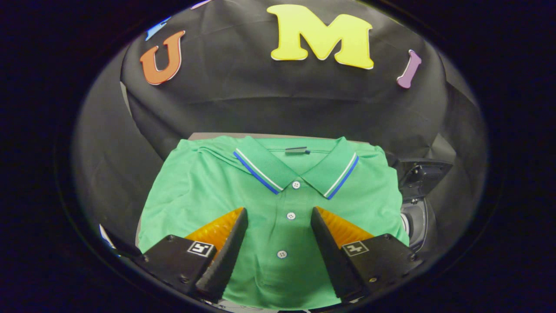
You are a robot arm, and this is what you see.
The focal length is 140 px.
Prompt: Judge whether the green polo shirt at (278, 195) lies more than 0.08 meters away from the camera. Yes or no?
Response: yes

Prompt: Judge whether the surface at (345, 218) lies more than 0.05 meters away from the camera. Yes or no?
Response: yes

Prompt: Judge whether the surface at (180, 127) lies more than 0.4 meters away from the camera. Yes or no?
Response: yes

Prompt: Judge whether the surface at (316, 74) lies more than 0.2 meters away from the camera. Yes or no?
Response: yes

